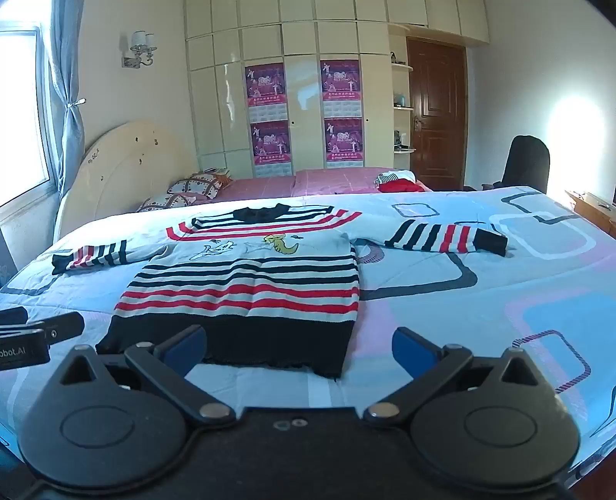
Let me know the depth of pixel <175, 154>.
(A) 318 cm
(B) 462 cm
(C) 150 cm
(D) 218 cm
D
Let me know the depth of pixel <268, 141>.
(A) 753 cm
(B) 279 cm
(C) 458 cm
B
Let me know the depth of pixel <325, 40>.
(A) 223 cm
(B) 131 cm
A
Let me know the depth of pixel <492, 254>.
(A) 107 cm
(B) 225 cm
(C) 51 cm
C
Let me know the depth of pixel <420, 80>.
(A) 528 cm
(B) 280 cm
B
Let me know the depth of pixel <392, 79>.
(A) 245 cm
(B) 426 cm
A
